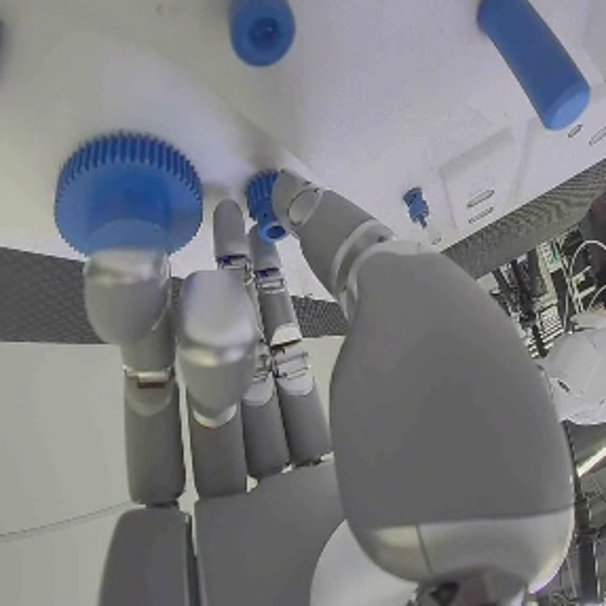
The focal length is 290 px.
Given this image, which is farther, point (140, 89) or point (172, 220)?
point (172, 220)

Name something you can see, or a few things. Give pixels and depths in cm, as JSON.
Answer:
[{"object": "short blue cylinder", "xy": [264, 17], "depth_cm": 4.3}, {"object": "blue peg", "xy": [535, 49], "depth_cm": 4.6}, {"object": "blue gear", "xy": [127, 188], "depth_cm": 9.0}]

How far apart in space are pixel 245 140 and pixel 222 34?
0.046 meters

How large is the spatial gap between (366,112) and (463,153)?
0.296 feet

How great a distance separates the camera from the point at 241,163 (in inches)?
4.48

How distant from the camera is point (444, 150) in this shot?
0.142m

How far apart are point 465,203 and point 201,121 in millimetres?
193

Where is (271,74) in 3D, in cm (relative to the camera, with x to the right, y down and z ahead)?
(-1.0, -5.2, 7.3)

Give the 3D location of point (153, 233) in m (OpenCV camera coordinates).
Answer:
(-0.057, -0.020, 0.100)

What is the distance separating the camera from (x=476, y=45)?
6.9 centimetres

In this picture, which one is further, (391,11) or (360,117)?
(360,117)

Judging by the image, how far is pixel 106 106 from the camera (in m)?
0.069

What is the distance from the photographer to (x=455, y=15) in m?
0.060

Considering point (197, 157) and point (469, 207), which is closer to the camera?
point (197, 157)

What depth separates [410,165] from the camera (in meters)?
0.148

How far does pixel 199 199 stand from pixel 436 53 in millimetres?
97

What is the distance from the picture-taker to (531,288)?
646mm

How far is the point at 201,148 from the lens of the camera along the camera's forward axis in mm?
100
